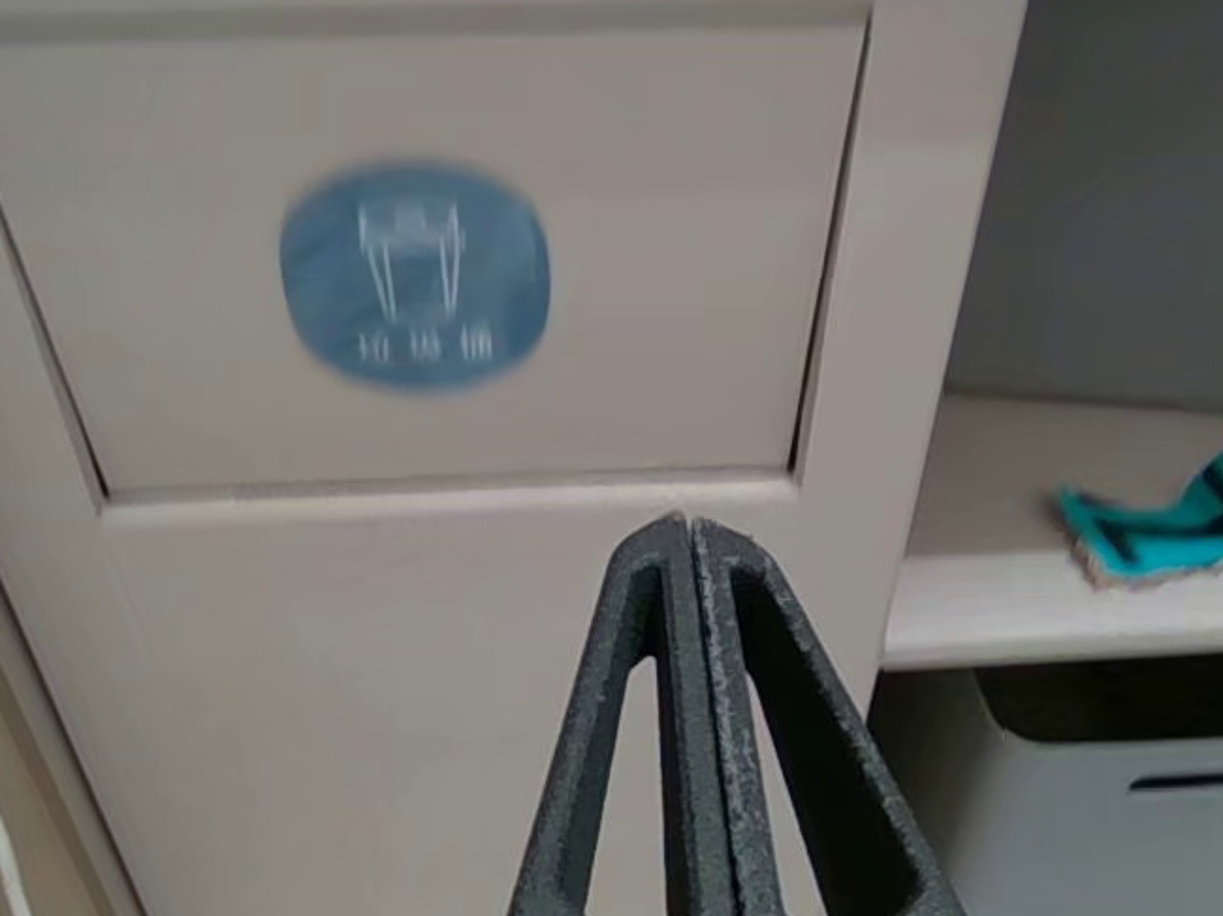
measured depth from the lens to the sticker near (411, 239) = 44.7 centimeters
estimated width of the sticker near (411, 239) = 9.8 centimeters
